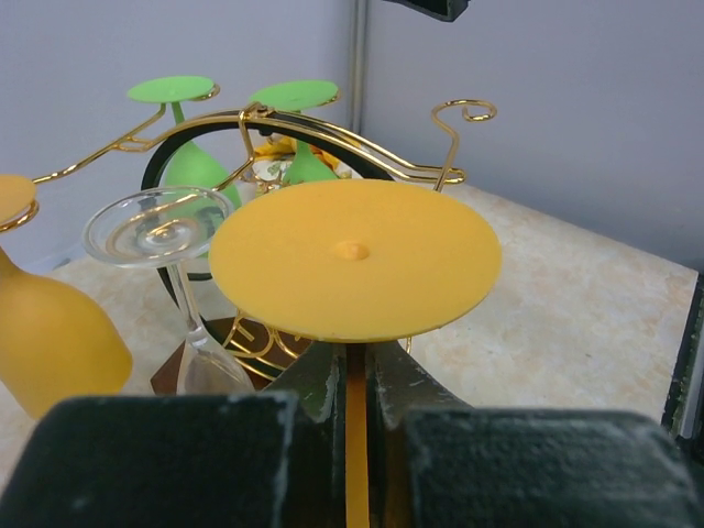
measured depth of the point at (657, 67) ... 61 centimetres
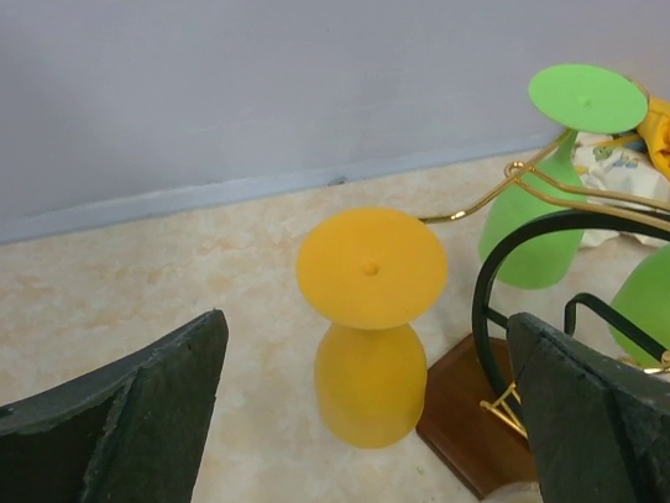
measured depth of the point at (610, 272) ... 54 centimetres
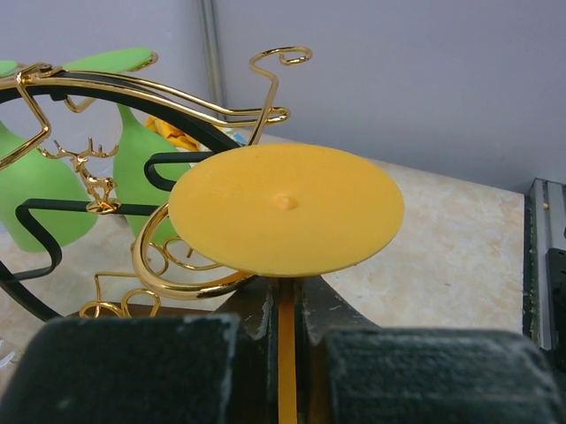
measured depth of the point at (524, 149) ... 62 centimetres
